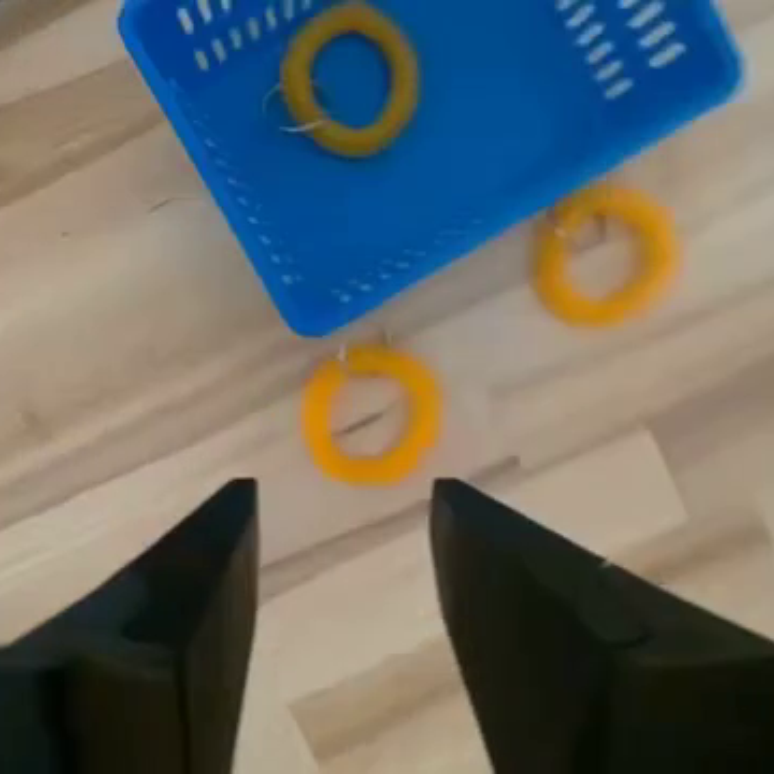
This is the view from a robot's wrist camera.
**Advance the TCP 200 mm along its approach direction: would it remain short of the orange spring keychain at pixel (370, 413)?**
no

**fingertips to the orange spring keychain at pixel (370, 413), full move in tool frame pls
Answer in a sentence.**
Shift 22 mm to the right, 44 mm down and 154 mm forward.

